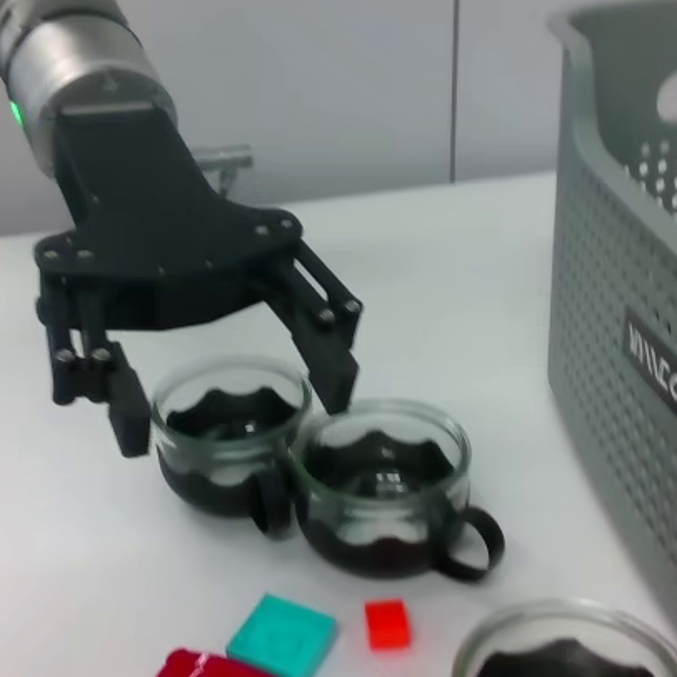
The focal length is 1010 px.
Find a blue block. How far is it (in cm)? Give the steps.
Position in the image: (287, 637)
Opposite edges: (248, 619), (323, 660)
Size in the image = sqrt((323 - 248)**2 + (660 - 619)**2) = 85 px
Physical size ~ 3.3 cm
Depth = focal length * physical size / size in the image = 1010 * 3.3 / 85 = 39.2 cm
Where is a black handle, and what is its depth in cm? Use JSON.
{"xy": [476, 517], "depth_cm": 39.5}
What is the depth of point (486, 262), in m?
0.66
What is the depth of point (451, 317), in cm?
60.1
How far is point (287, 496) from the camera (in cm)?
42.7
